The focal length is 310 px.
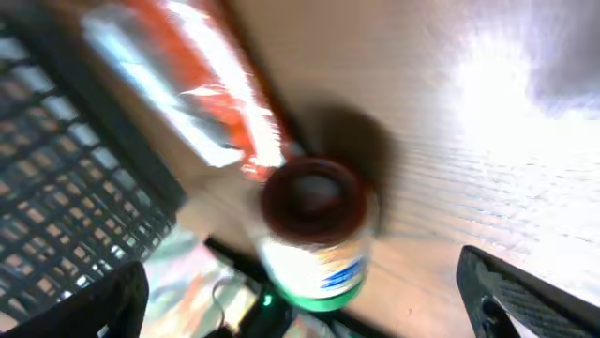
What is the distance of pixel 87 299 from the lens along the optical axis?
0.224 feet

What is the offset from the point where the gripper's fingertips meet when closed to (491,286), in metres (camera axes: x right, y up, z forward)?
(0.051, 0.004, -0.016)

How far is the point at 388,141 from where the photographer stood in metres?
0.153

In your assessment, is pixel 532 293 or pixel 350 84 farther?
pixel 350 84

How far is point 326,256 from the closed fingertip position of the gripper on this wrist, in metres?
0.059

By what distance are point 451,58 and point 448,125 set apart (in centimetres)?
2.9

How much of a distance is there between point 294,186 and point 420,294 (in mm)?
145

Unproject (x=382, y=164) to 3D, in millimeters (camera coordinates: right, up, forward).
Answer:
(46, 2, 166)

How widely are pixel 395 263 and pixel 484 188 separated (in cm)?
10.8

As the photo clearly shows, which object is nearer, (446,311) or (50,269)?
(446,311)

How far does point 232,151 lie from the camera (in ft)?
0.723

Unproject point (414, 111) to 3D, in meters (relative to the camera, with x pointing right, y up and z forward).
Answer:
(0.051, 0.025, 0.132)

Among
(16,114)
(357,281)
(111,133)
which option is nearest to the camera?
(357,281)

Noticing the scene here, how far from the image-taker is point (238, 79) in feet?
0.550

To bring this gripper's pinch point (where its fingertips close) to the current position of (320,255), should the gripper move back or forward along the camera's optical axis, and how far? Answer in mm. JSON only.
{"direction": "forward", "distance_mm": 56}

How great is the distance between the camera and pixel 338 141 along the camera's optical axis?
0.175 metres

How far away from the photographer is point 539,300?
0.211 ft

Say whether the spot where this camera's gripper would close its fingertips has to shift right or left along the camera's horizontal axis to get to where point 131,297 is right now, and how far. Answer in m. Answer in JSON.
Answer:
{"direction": "left", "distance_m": 0.046}

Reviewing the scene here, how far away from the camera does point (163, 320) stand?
90.4cm

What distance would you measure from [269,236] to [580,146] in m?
0.130

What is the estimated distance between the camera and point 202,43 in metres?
0.157

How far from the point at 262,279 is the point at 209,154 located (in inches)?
11.59

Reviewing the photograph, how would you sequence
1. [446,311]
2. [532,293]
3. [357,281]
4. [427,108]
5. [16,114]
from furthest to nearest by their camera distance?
[16,114]
[446,311]
[357,281]
[427,108]
[532,293]

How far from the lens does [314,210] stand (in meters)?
0.160

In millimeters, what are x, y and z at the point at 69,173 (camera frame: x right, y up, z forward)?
(-262, -6, 347)

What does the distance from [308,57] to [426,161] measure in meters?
0.076

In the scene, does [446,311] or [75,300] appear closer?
[75,300]
